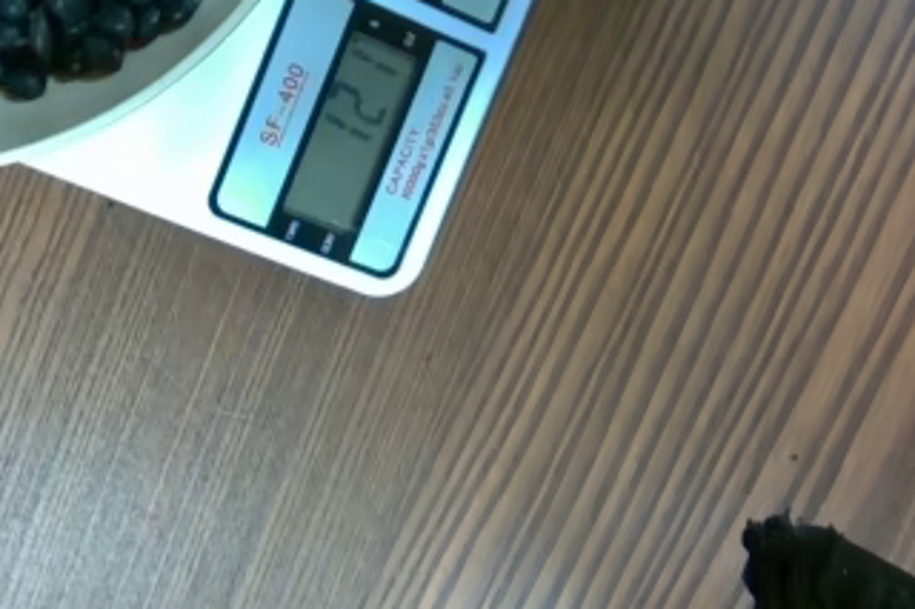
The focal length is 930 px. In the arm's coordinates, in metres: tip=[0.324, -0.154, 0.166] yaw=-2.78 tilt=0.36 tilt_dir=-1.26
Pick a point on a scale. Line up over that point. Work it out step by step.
Scale: pixel (298, 150)
Where the gripper would land: (327, 294)
Error right in the picture ~ -0.008 m
Error up in the picture ~ 0.043 m
Picture right, in the arm's axes = (cos(yaw), sin(yaw)) = (cos(-2.78), sin(-2.78)) = (-0.935, -0.354)
Picture up, in the arm's axes = (-sin(yaw), cos(yaw)) = (0.354, -0.935)
Move = error right * picture right + error up * picture up = -0.008 * (-0.935, -0.354) + 0.043 * (0.354, -0.935) = (0.023, -0.037) m
New position = tip + move = (0.324, -0.154) + (0.023, -0.037) = (0.347, -0.191) m
Length of the move = sqrt(0.023**2 + (-0.037)**2) = 0.044 m
Lined up to begin with (within 0.02 m)? 0.044 >= 0.02, so no
